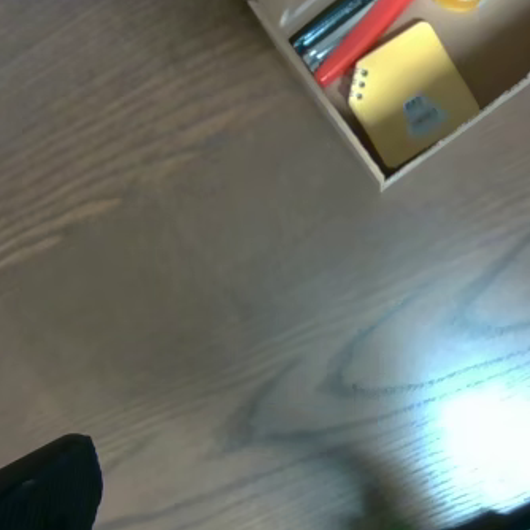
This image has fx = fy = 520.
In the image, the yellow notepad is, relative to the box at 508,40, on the left.
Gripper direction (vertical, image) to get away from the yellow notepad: down.
